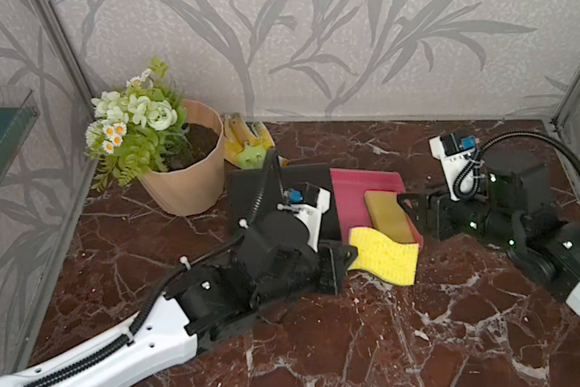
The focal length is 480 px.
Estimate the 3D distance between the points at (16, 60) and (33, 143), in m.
0.171
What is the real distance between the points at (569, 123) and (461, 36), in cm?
40.1
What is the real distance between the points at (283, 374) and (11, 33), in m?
0.813
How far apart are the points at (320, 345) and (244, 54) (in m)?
0.656
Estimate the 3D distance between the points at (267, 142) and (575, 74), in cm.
75.5
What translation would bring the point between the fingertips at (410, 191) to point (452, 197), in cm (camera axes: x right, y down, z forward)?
3.5, 0.1, -9.9
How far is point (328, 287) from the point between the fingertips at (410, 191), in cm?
21.5
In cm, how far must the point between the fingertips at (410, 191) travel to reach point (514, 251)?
22.1
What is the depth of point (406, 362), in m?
0.854
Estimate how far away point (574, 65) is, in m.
1.143
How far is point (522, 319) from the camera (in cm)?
90.4
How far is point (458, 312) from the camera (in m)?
0.911
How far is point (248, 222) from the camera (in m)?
0.540
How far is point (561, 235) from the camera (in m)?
0.538
